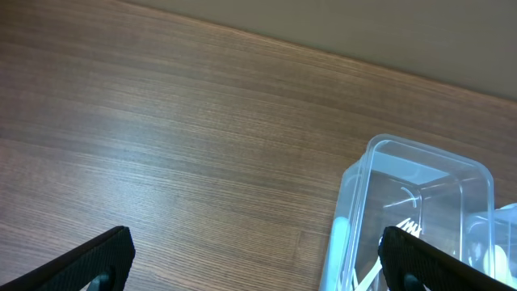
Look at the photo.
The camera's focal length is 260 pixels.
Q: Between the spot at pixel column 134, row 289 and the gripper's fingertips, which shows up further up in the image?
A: In the image, the gripper's fingertips appear further up.
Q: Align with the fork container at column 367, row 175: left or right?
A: I'm going with right.
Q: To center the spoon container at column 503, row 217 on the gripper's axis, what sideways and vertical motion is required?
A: The gripper should go 32.0 cm right and 16.0 cm down.
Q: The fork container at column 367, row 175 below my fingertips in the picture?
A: No.
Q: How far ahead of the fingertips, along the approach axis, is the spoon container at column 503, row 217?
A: 19.3 cm ahead.
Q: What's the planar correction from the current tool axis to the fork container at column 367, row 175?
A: The in-plane displacement from the gripper axis to the fork container at column 367, row 175 amounts to 11.2 cm right and 7.2 cm down.
